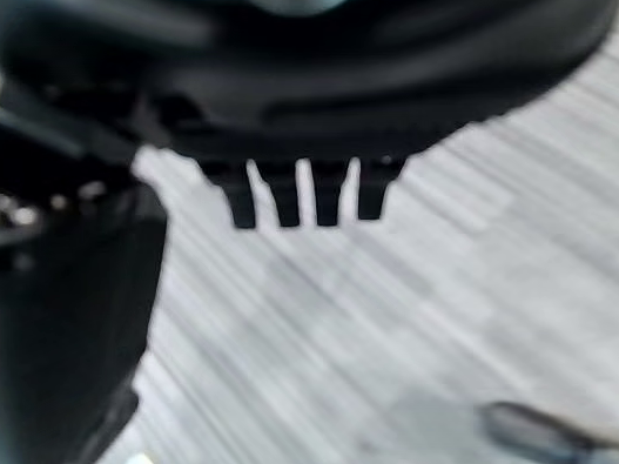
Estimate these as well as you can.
distance from camera to point (177,463): 0.681 m
point (317,183) to point (278,461) dist: 0.657 m
farther from viewpoint point (317,183) vs point (278,461): point (278,461)
closer to camera (point (357,212) vs point (370,341)): point (357,212)
depth reading for point (74,202): 0.068 m
